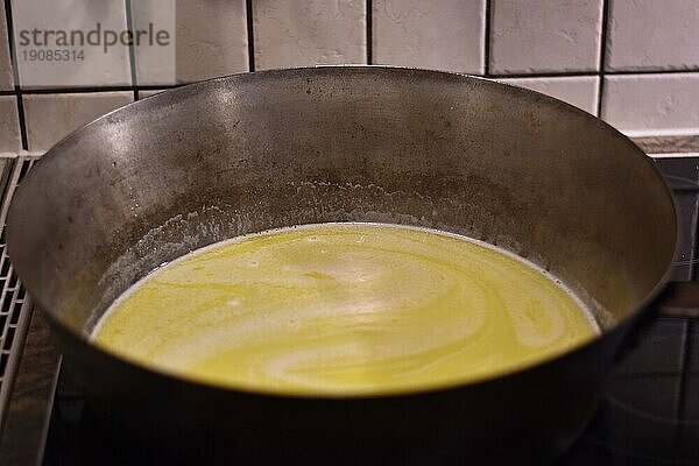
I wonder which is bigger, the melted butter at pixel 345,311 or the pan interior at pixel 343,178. Going with the pan interior.
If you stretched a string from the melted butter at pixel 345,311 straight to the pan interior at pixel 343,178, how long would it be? The distance is about 8.3 centimetres.
